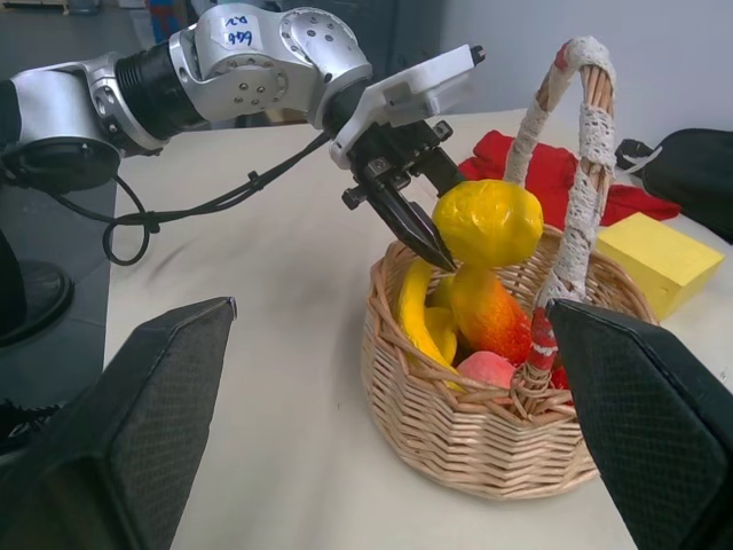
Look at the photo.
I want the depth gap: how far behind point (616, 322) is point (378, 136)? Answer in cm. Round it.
The depth gap between point (616, 322) and the farther point (378, 136) is 19 centimetres.

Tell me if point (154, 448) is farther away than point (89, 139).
No.

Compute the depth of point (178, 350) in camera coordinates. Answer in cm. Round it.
The depth at point (178, 350) is 7 centimetres.

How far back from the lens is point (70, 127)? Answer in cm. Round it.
Looking through the camera, point (70, 127) is about 28 centimetres away.

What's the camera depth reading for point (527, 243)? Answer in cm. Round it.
Looking through the camera, point (527, 243) is about 26 centimetres away.

